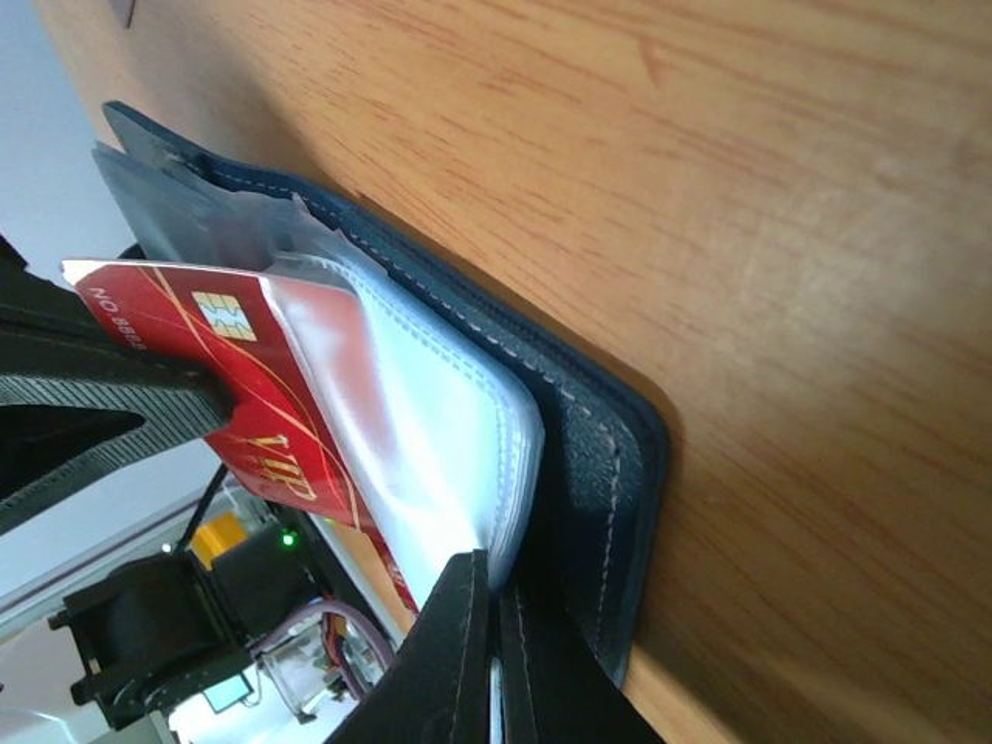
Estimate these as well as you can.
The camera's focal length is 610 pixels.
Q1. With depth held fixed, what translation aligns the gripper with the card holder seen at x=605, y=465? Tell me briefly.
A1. 1.1 cm right and 3.6 cm up in the gripper frame.

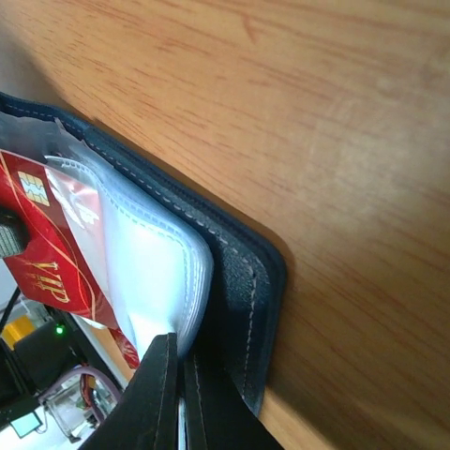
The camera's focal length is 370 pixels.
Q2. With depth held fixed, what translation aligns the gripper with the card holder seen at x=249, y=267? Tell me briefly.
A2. 1.1 cm right and 4.0 cm up in the gripper frame.

